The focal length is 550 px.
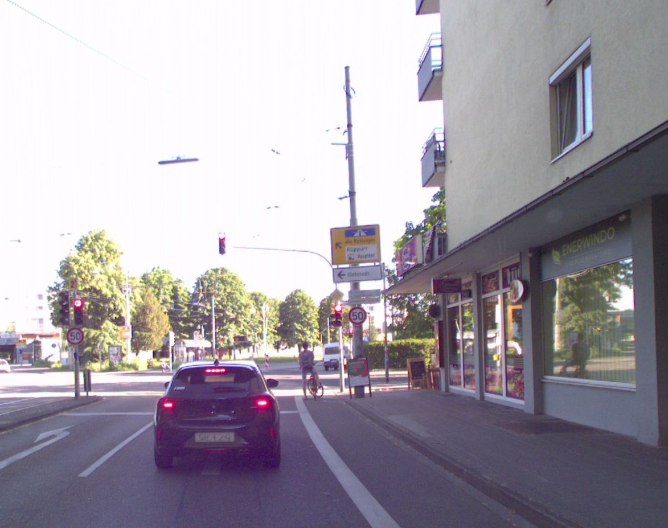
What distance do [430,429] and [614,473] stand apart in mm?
3763

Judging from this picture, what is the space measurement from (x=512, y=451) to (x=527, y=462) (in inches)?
26.6

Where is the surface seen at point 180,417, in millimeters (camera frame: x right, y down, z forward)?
(-1986, 1938, 6705)

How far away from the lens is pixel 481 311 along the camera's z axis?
1456cm

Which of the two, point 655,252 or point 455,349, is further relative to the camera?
point 455,349

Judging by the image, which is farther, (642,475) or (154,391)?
(154,391)

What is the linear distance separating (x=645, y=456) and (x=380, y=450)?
324cm

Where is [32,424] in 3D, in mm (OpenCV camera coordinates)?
(-6642, 3408, 10811)

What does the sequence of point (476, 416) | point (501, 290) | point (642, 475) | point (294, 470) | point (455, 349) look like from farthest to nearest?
point (455, 349) > point (501, 290) > point (476, 416) > point (294, 470) > point (642, 475)

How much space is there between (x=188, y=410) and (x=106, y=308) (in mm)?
53077

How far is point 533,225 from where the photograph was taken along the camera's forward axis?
9.55m

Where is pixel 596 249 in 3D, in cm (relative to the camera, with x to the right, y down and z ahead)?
(390, -13, 965)

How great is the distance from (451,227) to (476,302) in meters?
2.85

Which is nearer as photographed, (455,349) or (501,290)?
(501,290)

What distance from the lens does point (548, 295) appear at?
38.0 ft

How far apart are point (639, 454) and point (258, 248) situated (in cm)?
1567

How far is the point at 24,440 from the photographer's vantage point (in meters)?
8.77

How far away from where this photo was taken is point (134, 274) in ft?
195

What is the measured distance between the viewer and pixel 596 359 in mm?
10665

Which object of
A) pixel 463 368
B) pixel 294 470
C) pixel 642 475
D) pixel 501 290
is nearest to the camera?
pixel 642 475

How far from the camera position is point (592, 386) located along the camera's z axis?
961cm

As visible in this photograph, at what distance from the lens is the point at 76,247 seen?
58.4 meters

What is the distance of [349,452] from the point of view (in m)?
8.14
